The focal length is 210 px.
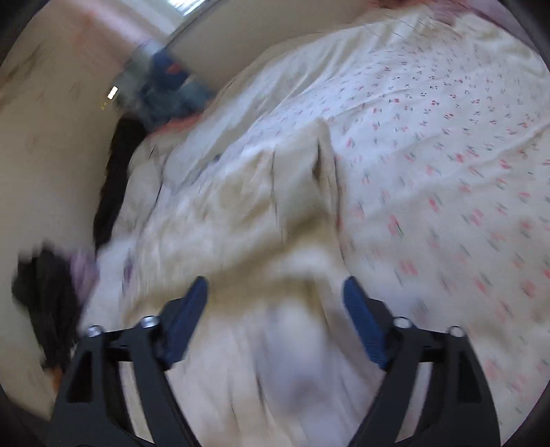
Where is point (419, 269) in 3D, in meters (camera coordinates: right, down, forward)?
(0.101, 0.032, 0.119)

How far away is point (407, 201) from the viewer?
0.149 meters

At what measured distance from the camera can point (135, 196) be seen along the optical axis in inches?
27.99

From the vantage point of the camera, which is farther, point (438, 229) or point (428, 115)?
point (428, 115)

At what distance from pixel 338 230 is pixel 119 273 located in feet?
2.409

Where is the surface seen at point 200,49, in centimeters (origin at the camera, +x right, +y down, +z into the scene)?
(-32.2, -76.1, 64.8)

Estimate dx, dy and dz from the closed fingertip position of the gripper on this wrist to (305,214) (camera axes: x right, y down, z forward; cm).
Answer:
(2.7, -4.5, 5.7)

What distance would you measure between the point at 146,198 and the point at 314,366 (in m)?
0.806

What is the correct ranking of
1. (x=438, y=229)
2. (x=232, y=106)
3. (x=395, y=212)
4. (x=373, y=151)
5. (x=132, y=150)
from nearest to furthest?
(x=438, y=229), (x=395, y=212), (x=373, y=151), (x=232, y=106), (x=132, y=150)

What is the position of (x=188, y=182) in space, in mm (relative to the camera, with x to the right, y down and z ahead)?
(-252, -120, 581)

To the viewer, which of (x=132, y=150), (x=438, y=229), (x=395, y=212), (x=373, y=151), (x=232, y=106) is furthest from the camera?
(x=132, y=150)

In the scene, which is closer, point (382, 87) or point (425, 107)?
point (425, 107)

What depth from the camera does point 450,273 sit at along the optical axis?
10.1 centimetres

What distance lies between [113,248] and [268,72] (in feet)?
2.673

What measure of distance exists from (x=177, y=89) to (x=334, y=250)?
3.025 feet

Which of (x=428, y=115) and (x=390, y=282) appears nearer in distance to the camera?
(x=390, y=282)

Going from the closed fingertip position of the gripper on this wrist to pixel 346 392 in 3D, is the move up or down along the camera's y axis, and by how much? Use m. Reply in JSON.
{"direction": "down", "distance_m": 0.081}

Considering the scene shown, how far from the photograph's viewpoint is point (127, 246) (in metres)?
0.651

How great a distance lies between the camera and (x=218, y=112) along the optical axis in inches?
25.49

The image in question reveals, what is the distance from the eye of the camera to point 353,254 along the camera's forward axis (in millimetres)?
163

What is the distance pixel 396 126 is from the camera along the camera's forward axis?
0.657 feet

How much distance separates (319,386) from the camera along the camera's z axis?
4.73 inches

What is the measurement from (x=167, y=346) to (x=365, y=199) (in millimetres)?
184

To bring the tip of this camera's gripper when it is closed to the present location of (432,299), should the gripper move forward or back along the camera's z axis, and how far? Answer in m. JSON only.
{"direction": "back", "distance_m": 0.027}

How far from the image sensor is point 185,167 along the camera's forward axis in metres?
0.620

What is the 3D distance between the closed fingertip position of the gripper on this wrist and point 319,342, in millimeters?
65

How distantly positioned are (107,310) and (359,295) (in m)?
0.712
